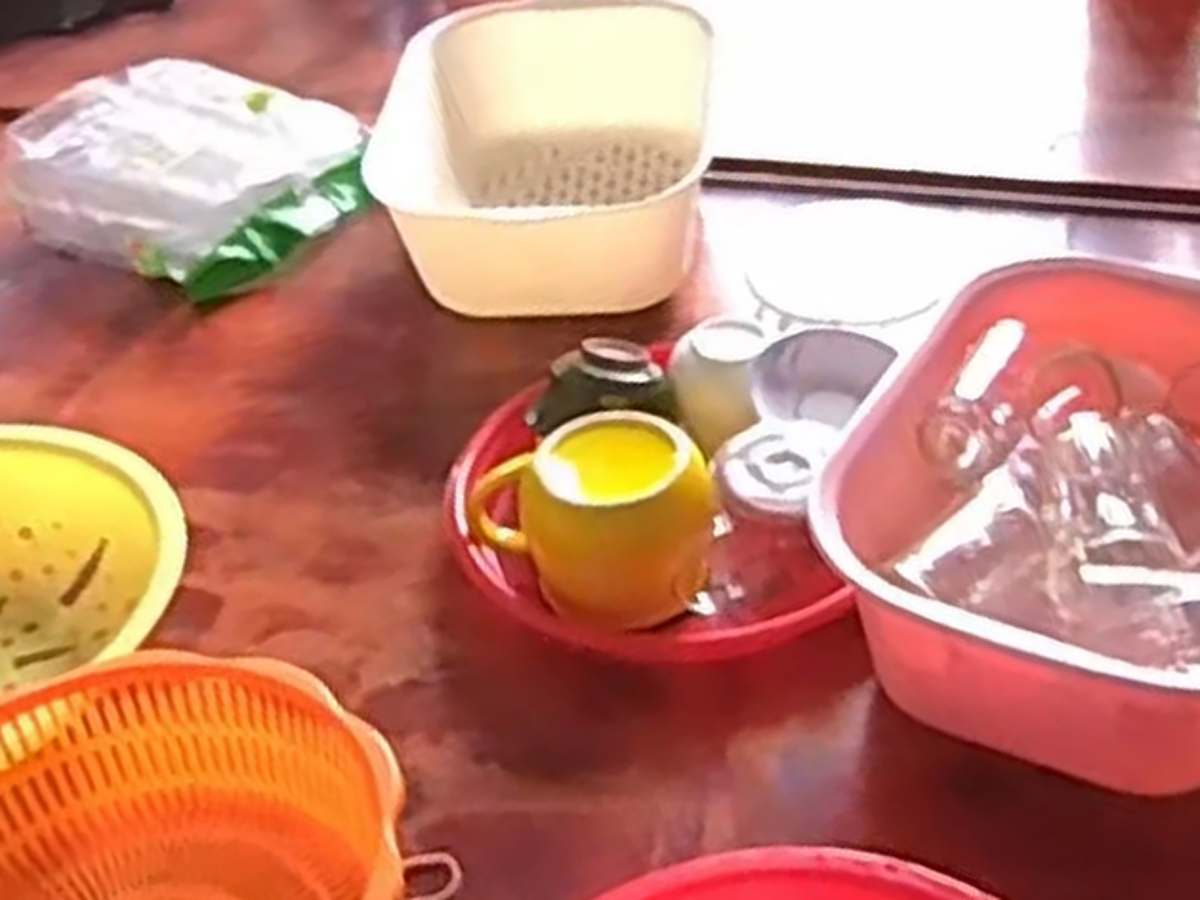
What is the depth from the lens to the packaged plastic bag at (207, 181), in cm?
109.8
